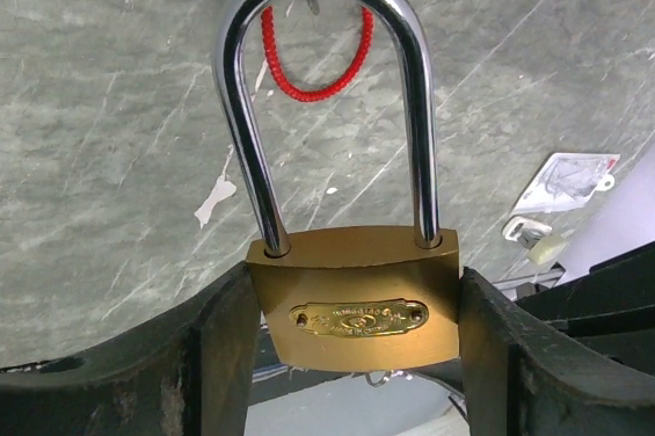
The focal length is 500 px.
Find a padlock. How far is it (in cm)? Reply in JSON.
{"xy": [355, 288], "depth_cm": 13.2}
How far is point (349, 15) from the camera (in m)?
0.259
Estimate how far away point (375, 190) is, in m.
0.373
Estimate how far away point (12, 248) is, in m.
0.234
